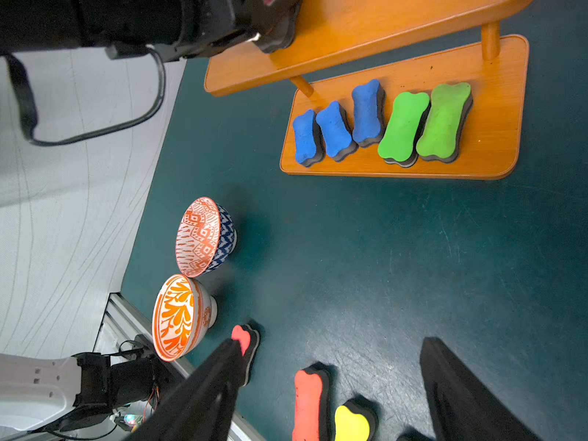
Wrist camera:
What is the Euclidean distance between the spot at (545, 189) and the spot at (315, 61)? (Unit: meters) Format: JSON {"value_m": 0.220}
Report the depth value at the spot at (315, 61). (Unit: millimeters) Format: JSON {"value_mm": 198}
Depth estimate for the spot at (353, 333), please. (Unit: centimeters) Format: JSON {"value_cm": 27.2}
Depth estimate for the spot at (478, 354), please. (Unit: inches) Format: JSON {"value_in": 7.8}
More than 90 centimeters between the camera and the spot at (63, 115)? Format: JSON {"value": false}
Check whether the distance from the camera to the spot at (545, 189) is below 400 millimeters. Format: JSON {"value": true}
